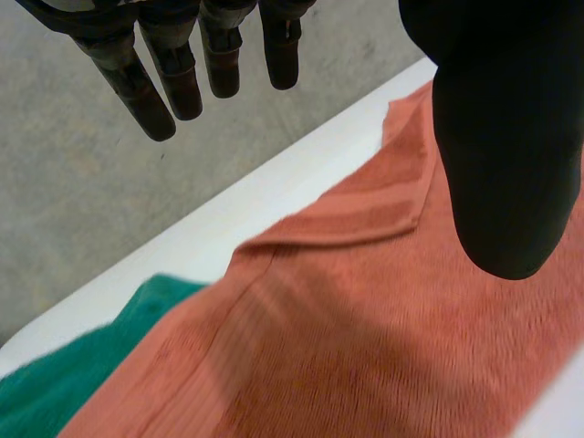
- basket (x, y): Not in the image.
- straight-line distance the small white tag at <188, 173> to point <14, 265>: Not visible.
